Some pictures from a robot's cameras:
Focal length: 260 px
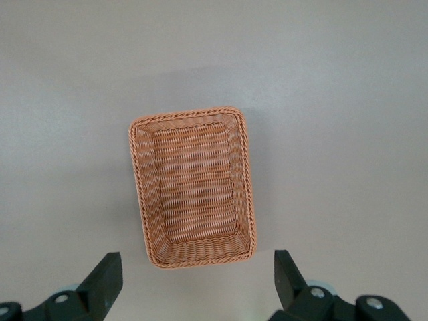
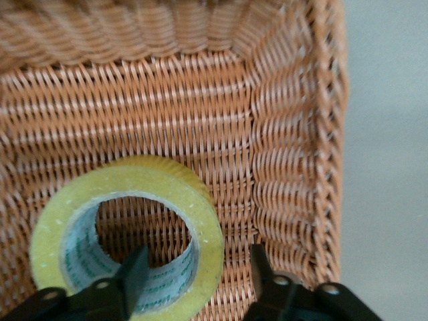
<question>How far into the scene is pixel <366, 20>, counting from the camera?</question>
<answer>193 millimetres</answer>
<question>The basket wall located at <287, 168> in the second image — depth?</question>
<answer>164 millimetres</answer>
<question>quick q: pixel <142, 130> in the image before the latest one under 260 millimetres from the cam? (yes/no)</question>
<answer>no</answer>
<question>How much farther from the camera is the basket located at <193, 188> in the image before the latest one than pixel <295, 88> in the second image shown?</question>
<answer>459 millimetres</answer>
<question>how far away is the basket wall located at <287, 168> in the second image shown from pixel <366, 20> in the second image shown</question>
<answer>132 millimetres</answer>
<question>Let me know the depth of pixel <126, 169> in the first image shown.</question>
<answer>610 millimetres</answer>
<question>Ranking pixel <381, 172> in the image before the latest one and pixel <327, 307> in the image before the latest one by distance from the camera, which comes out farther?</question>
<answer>pixel <381, 172> in the image before the latest one</answer>
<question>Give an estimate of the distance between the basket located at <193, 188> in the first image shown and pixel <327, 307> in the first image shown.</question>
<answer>521 millimetres</answer>
